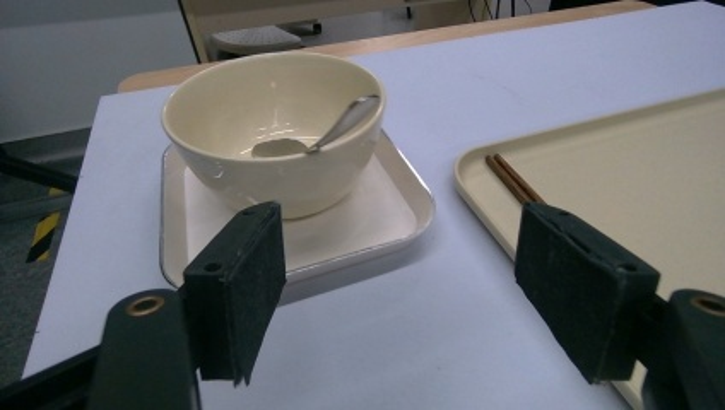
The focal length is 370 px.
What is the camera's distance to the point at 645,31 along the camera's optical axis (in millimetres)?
458

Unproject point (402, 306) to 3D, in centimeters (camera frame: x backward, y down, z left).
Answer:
(-18.7, 5.1, -2.0)

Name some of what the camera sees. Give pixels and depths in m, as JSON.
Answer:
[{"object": "bowl", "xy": [274, 161], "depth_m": 0.162}]

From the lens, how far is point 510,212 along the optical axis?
230 millimetres

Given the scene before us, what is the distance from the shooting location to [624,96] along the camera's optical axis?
342mm

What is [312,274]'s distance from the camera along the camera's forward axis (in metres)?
0.188

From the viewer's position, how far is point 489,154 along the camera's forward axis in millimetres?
267

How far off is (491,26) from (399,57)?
0.707 ft

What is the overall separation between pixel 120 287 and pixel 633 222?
0.972ft

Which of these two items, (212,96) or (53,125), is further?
(53,125)

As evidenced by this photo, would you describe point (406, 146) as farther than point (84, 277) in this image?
Yes

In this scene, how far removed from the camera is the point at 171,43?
1.197 metres

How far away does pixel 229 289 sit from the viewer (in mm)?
67

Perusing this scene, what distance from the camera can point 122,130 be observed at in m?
0.302

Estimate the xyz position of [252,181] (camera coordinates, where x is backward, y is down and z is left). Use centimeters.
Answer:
(-17.4, -1.1, 5.2)

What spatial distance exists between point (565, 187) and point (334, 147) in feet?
0.553

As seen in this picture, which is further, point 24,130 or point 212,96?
point 24,130

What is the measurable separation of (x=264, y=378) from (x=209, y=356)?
0.104 meters
